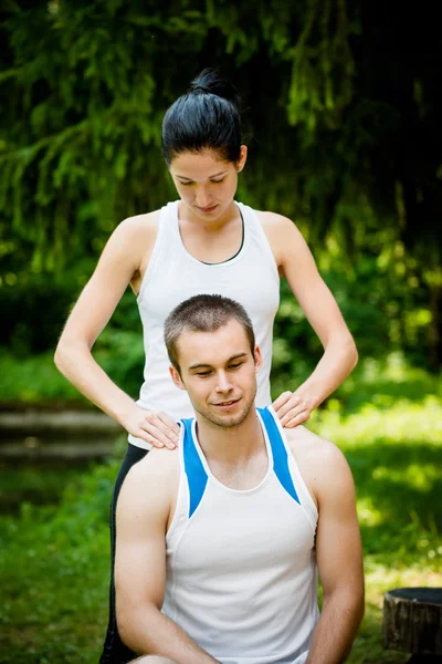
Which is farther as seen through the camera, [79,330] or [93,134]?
[93,134]

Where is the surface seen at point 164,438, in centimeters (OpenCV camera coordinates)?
(-14, 27, 485)

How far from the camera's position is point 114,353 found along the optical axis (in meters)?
25.5

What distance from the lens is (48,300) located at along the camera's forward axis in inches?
1805

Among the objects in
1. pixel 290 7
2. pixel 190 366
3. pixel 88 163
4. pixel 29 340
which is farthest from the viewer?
pixel 29 340

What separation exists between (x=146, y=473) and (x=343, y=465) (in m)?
0.49

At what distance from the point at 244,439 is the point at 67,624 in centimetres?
484

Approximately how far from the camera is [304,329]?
29531 millimetres

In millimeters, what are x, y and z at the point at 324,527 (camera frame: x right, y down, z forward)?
(251, 474, 4738)

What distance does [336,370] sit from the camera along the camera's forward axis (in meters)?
5.32

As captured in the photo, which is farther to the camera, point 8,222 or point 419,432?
point 419,432

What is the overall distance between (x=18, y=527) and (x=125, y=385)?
28.8 ft

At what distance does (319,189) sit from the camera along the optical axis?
35.6ft

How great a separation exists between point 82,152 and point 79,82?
1.52 feet

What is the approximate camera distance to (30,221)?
11.3m

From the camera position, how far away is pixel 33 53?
32.0ft

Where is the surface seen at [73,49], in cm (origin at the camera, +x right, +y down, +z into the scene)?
(-68, -131, 902)

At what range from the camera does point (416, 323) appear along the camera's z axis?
38437mm

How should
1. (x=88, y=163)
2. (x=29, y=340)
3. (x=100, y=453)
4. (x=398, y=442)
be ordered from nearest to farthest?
1. (x=88, y=163)
2. (x=398, y=442)
3. (x=100, y=453)
4. (x=29, y=340)

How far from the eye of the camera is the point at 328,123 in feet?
32.3

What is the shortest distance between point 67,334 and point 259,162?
5178 mm

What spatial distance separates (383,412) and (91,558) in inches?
475

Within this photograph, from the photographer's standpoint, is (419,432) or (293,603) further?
(419,432)
